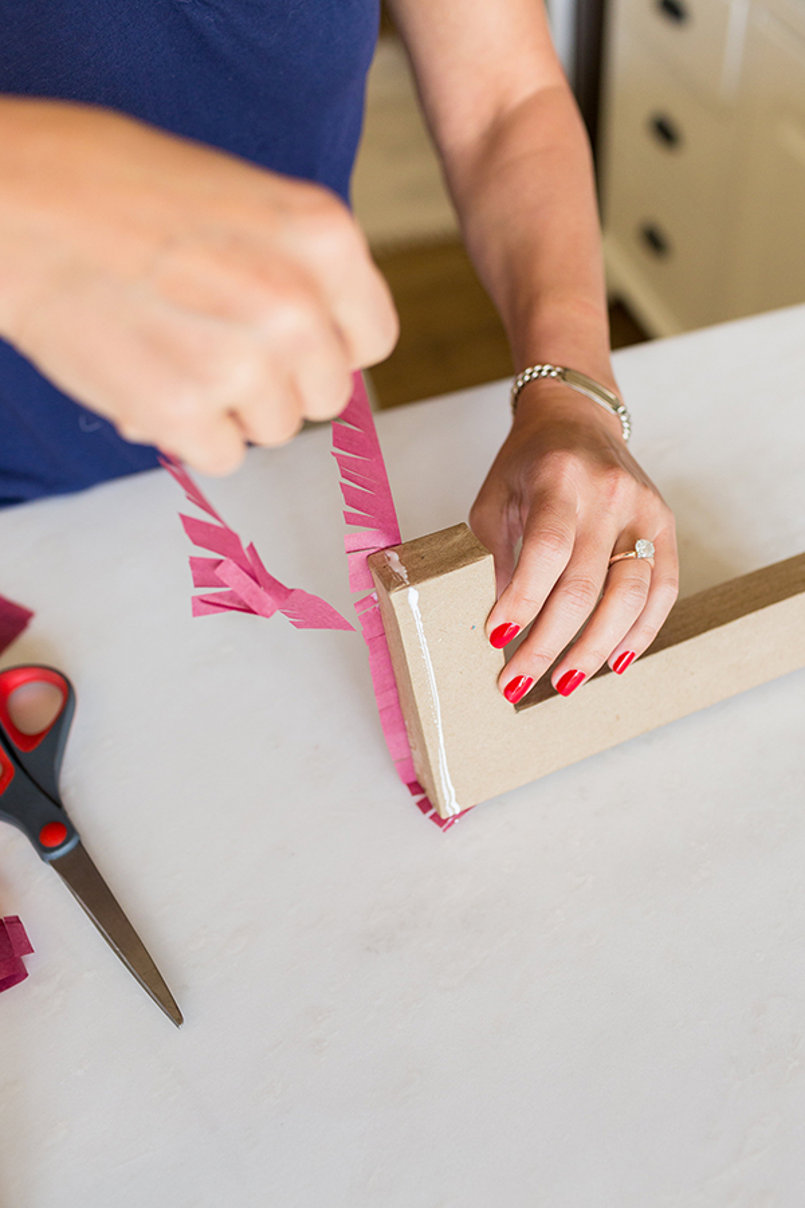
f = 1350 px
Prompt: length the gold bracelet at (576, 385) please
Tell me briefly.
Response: 6.6 cm end to end.

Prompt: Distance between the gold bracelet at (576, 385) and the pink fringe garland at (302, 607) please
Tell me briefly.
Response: Just about 23.3 cm.

